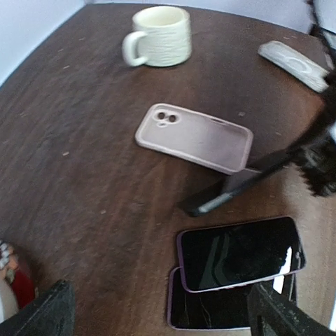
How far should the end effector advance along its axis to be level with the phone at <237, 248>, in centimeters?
About 13 cm, forward only.

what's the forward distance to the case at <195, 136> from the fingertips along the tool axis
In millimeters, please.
I'd say 254 mm.

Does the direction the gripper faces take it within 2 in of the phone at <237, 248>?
No.

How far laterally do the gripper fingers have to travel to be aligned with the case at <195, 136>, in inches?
Approximately 2 in to the right.

